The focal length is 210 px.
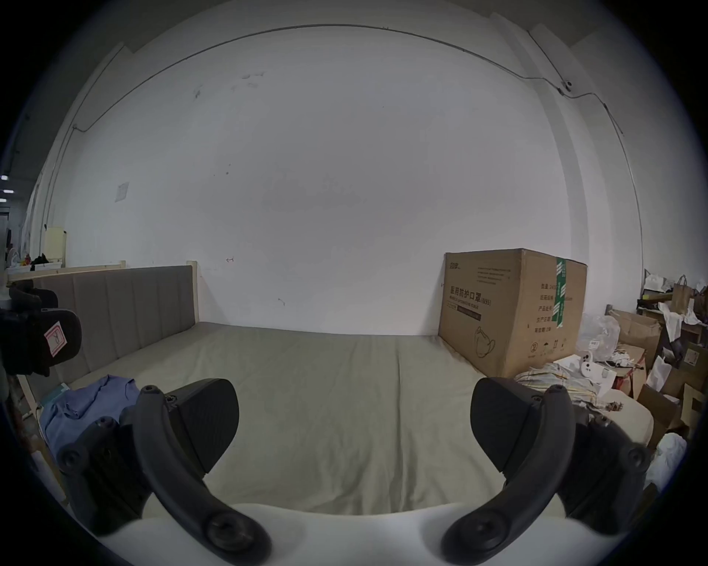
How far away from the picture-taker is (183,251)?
1.055m

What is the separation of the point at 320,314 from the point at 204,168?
122.8cm

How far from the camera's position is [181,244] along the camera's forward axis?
104.9 cm

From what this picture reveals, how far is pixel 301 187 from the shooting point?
1.065 m

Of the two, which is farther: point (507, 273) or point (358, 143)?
point (358, 143)

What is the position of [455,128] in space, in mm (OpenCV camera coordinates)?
(676, -1038, 1039)

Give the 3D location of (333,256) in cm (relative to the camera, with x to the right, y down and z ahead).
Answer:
(-11.1, -14.6, 111.3)

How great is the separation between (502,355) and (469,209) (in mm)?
881

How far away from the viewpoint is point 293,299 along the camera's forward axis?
1123mm

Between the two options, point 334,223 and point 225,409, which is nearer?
point 225,409

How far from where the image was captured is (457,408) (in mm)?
490

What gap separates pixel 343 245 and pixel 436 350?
719mm

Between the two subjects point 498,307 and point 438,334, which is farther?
point 438,334

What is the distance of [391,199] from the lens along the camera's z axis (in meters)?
1.094

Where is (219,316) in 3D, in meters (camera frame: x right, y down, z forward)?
(-0.827, 0.204, 1.109)

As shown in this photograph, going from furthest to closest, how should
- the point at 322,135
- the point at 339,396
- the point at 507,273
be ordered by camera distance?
the point at 322,135
the point at 507,273
the point at 339,396

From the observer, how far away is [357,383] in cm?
63.6

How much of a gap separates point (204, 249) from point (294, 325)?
738 millimetres

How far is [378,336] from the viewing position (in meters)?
1.129

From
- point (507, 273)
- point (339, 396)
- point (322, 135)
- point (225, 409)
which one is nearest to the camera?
point (225, 409)

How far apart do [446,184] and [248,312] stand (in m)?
1.395

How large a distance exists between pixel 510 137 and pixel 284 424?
208.1cm

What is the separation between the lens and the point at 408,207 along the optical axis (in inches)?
43.37
